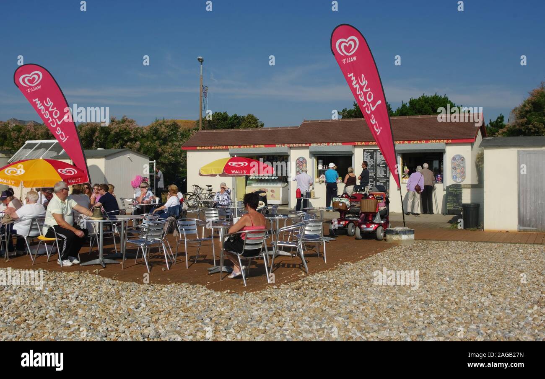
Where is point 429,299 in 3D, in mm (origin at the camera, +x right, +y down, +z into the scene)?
(1845, 1287, 5953)

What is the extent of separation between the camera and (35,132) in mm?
31656

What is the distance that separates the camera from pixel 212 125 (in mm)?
50750

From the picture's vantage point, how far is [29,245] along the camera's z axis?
998cm

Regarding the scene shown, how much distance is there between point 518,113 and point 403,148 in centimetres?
1937

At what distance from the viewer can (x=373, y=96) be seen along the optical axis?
995cm

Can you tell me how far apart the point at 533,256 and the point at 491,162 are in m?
3.83

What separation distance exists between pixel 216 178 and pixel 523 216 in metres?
12.8

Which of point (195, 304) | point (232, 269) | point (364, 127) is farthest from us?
point (364, 127)

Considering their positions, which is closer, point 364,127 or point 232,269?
point 232,269

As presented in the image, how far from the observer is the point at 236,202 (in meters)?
12.5

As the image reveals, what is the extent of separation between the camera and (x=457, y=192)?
1703 centimetres

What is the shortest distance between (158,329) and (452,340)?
2.72m

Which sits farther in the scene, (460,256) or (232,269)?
(460,256)

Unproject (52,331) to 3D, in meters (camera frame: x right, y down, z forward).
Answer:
(-2.08, 1.35, 4.80)

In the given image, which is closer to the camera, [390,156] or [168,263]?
[168,263]

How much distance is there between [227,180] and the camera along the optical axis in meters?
21.5

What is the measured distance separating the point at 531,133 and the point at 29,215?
31.1 m

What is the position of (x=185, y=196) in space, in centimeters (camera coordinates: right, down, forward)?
(-362, 30, 2127)

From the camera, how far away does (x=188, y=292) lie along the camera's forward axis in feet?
20.8

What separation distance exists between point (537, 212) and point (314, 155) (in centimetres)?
934

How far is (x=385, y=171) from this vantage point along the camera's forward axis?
1827 centimetres
